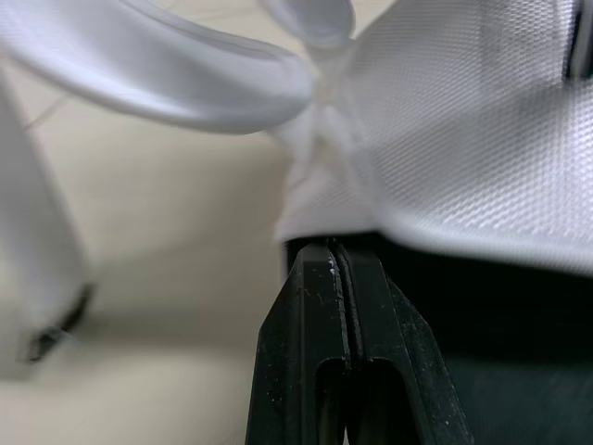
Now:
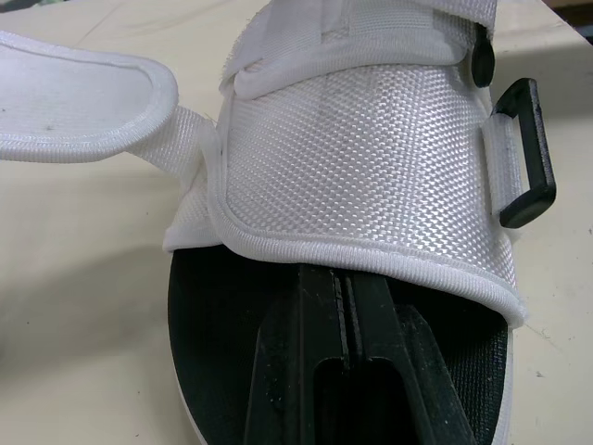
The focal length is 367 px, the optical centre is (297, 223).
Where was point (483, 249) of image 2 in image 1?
out of view
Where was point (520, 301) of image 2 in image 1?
out of view
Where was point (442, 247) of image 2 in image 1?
out of view
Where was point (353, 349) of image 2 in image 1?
on the gripper
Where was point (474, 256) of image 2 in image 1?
out of view
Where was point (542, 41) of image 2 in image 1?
out of view
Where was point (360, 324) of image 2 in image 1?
on the gripper
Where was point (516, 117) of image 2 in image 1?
out of view
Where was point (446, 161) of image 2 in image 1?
out of view
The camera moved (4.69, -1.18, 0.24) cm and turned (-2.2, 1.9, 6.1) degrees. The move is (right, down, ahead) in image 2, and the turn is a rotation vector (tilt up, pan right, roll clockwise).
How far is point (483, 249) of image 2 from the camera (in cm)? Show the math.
In image 1: out of view, so can't triangulate
Depth ≈ 8.2 cm
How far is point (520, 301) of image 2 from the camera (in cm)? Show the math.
In image 1: out of view, so can't triangulate
Depth ≈ 8.7 cm
